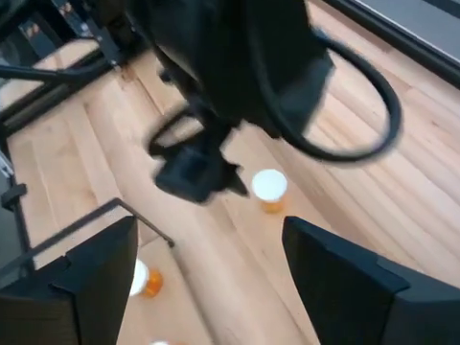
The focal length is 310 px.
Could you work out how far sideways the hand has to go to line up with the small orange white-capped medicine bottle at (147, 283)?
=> 5.7 cm to the left
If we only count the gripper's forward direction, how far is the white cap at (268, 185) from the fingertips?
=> 28.3 cm
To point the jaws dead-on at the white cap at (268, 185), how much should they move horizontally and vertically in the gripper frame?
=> 10.0 cm to the right and 10.1 cm down
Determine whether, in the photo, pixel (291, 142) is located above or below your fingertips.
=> above
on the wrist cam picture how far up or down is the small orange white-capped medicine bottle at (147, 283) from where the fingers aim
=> 20.7 cm down
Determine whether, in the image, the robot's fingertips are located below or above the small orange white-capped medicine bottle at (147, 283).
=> above
